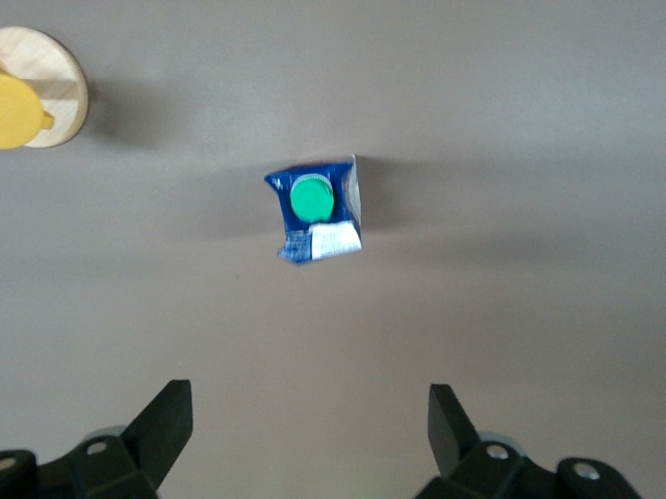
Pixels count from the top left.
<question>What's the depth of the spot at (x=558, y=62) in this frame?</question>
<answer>Roughly 45.1 cm.</answer>
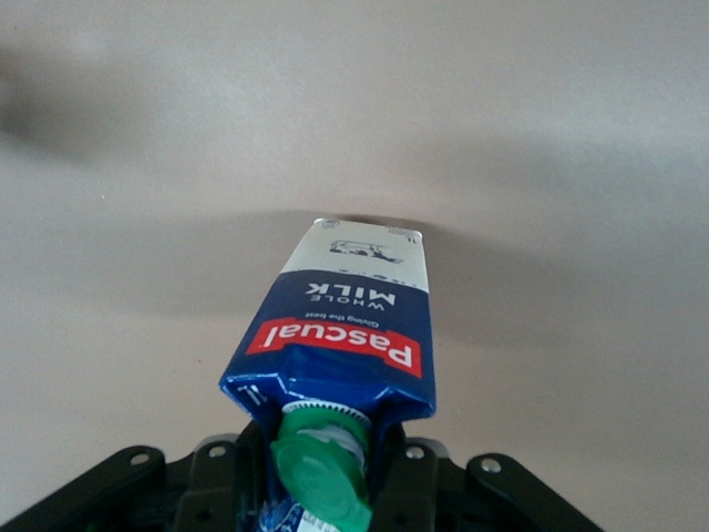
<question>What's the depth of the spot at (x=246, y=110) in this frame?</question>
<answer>Roughly 32.1 cm.</answer>
